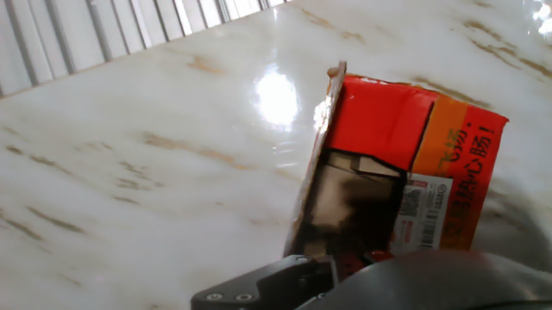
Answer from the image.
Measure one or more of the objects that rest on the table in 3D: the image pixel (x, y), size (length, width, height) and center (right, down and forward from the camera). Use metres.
1. red cardboard box: [417, 189]; [0.158, 0.127, 0.161]; [0.089, 0.026, 0.345] m

